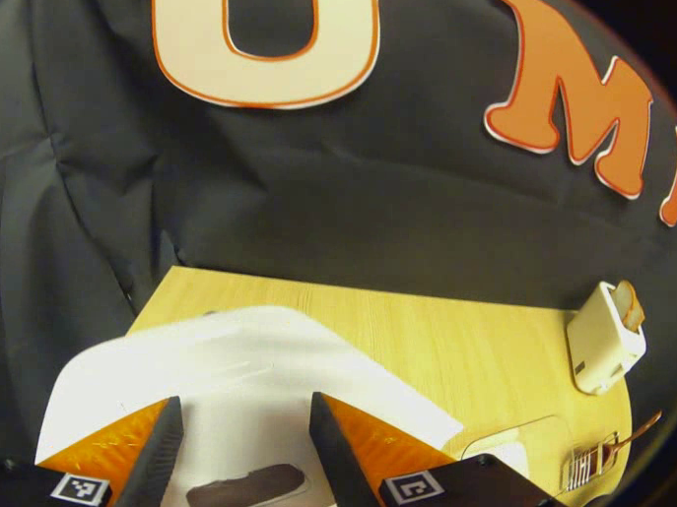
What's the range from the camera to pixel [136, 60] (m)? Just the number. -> 0.311
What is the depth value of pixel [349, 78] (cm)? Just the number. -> 33.0
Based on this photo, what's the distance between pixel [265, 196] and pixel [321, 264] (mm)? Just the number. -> 179
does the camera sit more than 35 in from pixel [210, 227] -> No.
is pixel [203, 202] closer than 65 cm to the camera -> Yes.
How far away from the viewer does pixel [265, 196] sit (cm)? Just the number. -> 47.7
